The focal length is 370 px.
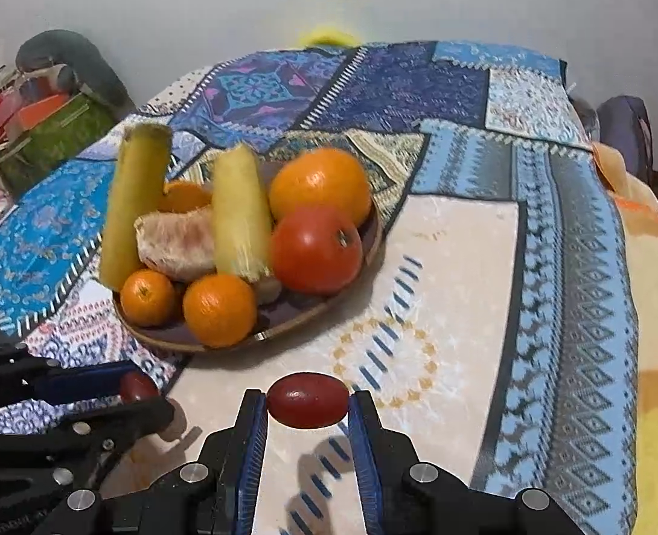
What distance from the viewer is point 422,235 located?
243mm

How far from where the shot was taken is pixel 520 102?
367 millimetres

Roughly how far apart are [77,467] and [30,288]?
28.0 cm

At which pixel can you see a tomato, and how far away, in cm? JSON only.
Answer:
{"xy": [316, 251], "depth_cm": 18.0}

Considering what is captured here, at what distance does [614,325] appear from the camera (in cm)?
17.1

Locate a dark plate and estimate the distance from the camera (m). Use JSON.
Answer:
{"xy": [315, 317], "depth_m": 0.208}

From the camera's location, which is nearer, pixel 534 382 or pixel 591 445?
pixel 591 445

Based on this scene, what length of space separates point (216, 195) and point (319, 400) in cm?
16.2

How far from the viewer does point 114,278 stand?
20.7 centimetres

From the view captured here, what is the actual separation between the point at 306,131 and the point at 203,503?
0.398m

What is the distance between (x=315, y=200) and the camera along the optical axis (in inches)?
8.53

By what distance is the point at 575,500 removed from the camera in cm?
11.4

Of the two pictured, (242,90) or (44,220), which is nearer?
(44,220)

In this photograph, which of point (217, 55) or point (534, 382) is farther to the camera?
point (217, 55)

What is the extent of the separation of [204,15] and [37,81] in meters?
0.738

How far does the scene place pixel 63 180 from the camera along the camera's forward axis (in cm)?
39.3

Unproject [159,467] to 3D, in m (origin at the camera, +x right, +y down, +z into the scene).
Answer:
(-0.084, 0.098, 0.153)

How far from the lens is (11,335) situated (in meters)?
0.225

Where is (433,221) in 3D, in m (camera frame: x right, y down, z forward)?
(0.073, -0.033, 0.256)
